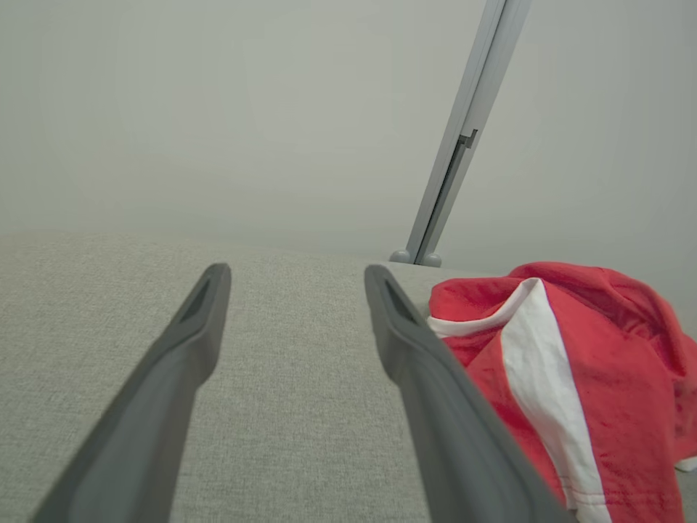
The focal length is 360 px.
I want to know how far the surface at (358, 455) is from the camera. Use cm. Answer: 22.1 cm
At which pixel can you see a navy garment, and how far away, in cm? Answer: I don't see the navy garment anywhere in the frame.
